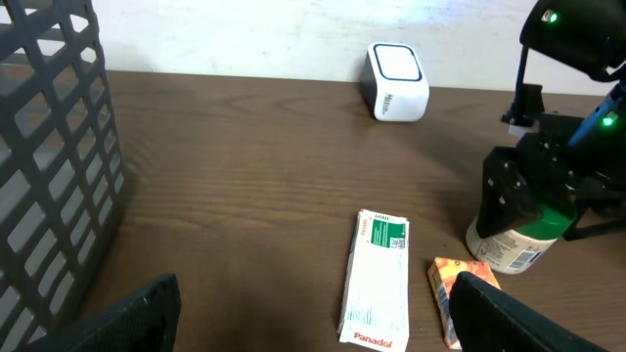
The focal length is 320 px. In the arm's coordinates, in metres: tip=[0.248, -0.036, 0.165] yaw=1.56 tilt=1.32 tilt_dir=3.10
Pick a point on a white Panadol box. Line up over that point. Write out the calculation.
White Panadol box: pixel (375, 311)
Spot straight below the gripper: below the picture
Offset right in the picture ≈ 0.070 m
Offset up in the picture ≈ 0.074 m
Picture right, in the arm's axes = (cos(yaw), sin(yaw)) = (cos(1.56), sin(1.56)) = (0.011, 1.000)
Picture up, in the arm's axes = (-sin(yaw), cos(yaw)) = (-1.000, 0.011)
Move = offset right × picture right + offset up × picture up = 0.070 × (0.011, 1.000) + 0.074 × (-1.000, 0.011) = (-0.073, 0.071) m
Target = tip + move = (0.248, -0.036) + (-0.073, 0.071) = (0.175, 0.035) m
Distance to move = √((-0.073)² + 0.071²) = 0.102 m
Lined up before the move (within 0.02 m)? 0.102 ≥ 0.02, so no
